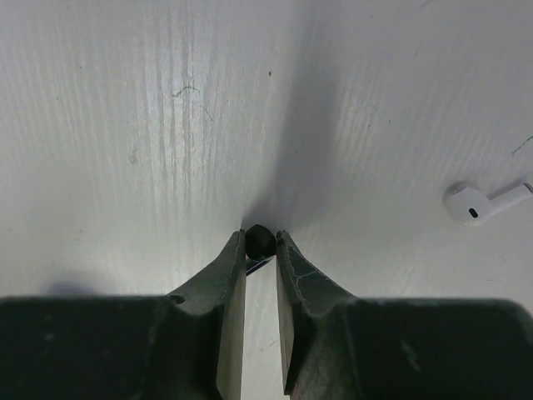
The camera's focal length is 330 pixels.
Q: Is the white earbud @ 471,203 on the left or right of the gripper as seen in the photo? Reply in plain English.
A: With respect to the fingers, the white earbud @ 471,203 is located on the right.
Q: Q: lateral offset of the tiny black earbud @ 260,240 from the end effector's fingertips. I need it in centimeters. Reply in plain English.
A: For the fingers to line up with the tiny black earbud @ 260,240, the hand should shift 0.1 centimetres to the left.
